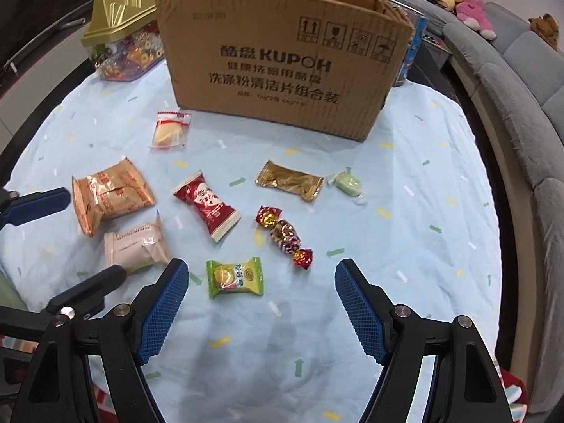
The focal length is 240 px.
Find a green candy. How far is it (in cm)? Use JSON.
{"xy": [235, 277], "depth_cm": 17.1}
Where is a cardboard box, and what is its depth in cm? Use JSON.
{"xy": [282, 59], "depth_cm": 19.4}
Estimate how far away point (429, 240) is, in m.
0.20
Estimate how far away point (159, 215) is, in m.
0.20
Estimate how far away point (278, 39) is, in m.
0.18
